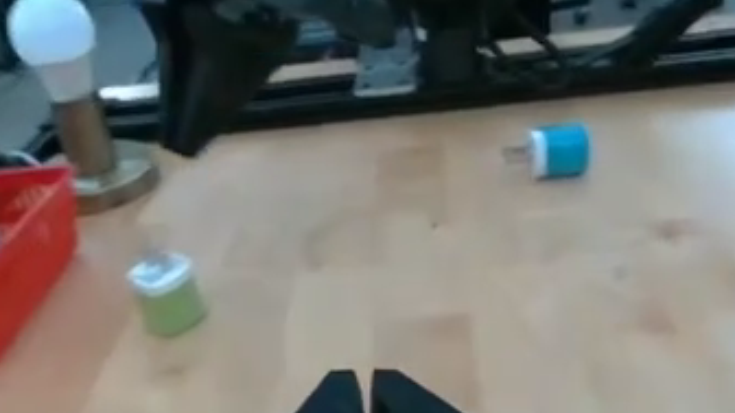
[request] Depth check: which is nearer the camera, the spot at pixel column 659, row 243 or the spot at pixel column 698, row 103?
[reply] the spot at pixel column 659, row 243
[request] If I drew a straight line from the spot at pixel column 497, row 287 to the spot at pixel column 246, row 234, how long would it be?
[reply] 16.9cm
[request] whats closer to the camera the spot at pixel column 497, row 287 or the spot at pixel column 716, row 366
[reply] the spot at pixel column 716, row 366
[request] Please tell me the depth of the spot at pixel column 692, row 313 as seen from the camera.
[reply] 34.7cm
[request] Find the depth of the spot at pixel column 246, row 234.
[reply] 46.0cm
[request] depth from camera for the spot at pixel column 55, row 387
[reply] 34.1cm
[request] Report the point-to-point distance between the spot at pixel column 55, row 387 and the spot at pixel column 716, row 366.
[reply] 31.0cm
